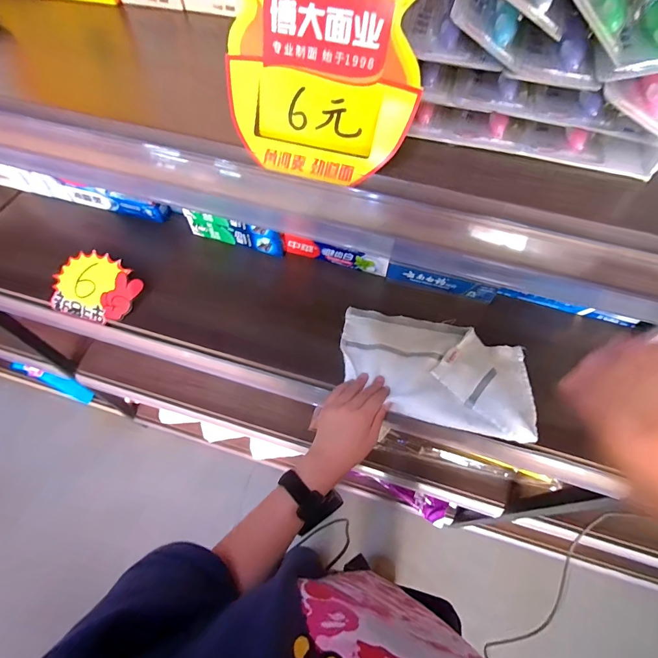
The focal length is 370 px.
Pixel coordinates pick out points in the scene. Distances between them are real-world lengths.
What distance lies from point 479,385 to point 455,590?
0.868 meters

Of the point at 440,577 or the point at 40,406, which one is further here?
the point at 40,406

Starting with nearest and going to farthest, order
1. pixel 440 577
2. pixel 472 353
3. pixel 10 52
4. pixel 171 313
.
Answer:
pixel 10 52 < pixel 472 353 < pixel 171 313 < pixel 440 577

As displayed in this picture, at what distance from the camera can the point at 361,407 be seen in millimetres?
505

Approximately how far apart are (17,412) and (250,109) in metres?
1.842

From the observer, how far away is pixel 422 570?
1174 mm

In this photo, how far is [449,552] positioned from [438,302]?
2.839 feet

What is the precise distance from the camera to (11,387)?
156.2 cm

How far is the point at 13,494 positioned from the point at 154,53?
1.768m

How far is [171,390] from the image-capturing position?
1.017 m

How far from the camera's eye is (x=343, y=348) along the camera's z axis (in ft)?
1.942

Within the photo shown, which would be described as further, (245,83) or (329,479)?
(329,479)

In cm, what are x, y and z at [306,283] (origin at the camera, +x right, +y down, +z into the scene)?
(-4.7, -9.6, 78.6)

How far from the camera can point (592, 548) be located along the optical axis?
0.657 meters

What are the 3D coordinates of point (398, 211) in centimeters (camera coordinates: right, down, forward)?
(5.0, -8.4, 26.9)

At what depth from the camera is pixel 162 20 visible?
0.378 m

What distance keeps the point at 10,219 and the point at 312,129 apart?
31.95 inches

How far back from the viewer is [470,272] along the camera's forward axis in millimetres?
306

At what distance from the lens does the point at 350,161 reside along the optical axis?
24.2 cm

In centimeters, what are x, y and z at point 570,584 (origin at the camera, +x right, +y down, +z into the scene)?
(43.1, 45.8, 66.8)

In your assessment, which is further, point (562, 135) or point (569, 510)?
point (569, 510)

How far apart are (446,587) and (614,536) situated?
65.2 cm

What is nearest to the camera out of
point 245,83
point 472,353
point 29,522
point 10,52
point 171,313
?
point 245,83
